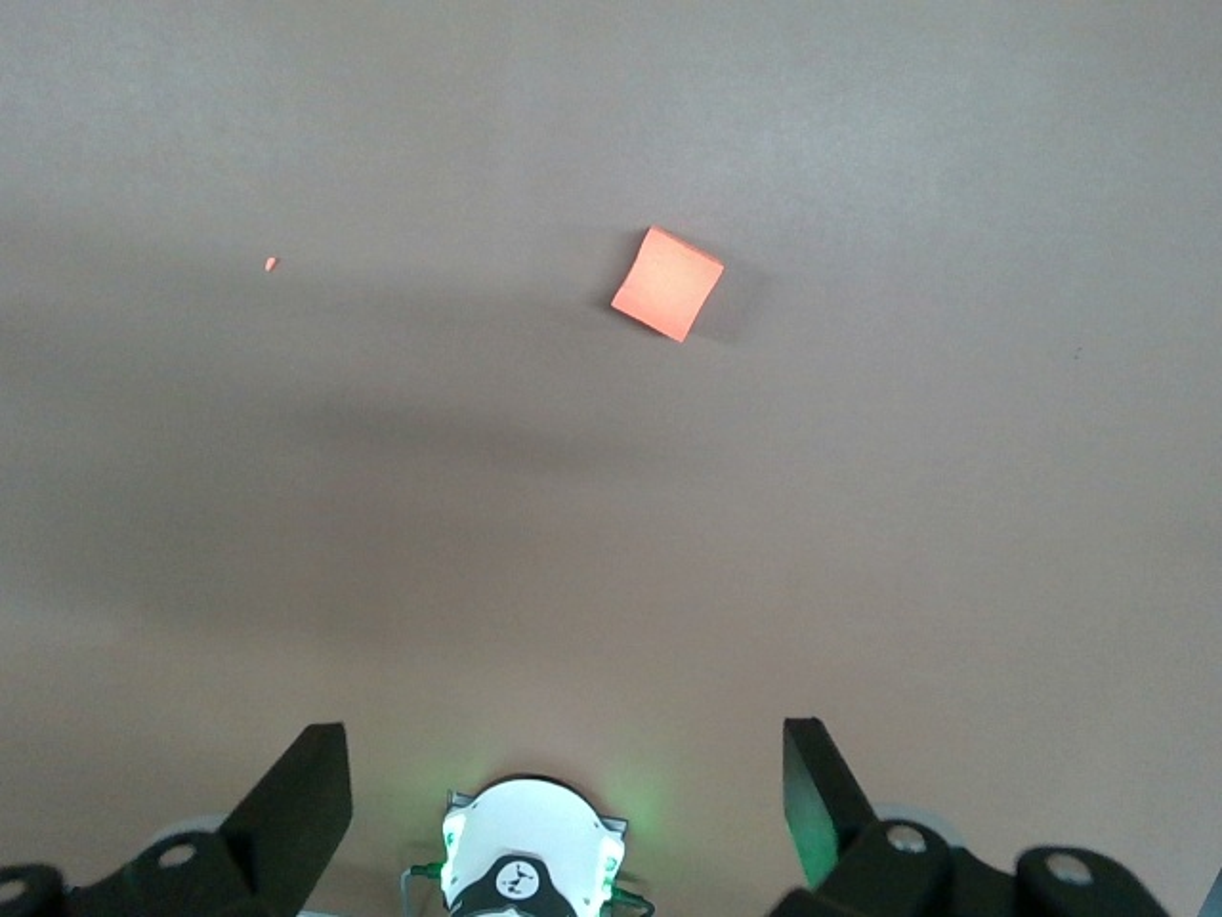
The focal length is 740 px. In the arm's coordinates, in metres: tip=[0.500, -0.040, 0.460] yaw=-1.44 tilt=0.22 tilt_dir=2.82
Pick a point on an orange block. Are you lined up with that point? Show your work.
Orange block: pixel (673, 277)
Where the gripper would land: (651, 358)
Offset right in the image ≈ 0.017 m
Offset up in the image ≈ 0.068 m
Image right, in the arm's axes = (cos(yaw), sin(yaw)) = (cos(-1.44), sin(-1.44)) = (0.130, -0.991)
Image up, in the arm's axes = (-sin(yaw), cos(yaw)) = (0.991, 0.130)
Move = offset right * image right + offset up * image up = 0.017 * (0.130, -0.991) + 0.068 * (0.991, 0.130) = (0.070, -0.008) m
Goal = tip + move = (0.500, -0.040) + (0.070, -0.008) = (0.570, -0.048) m
Distance to move = sqrt(0.070^2 + (-0.008)^2) = 0.070 m
Lined up (within 0.02 m)? 0.070 >= 0.02, so no
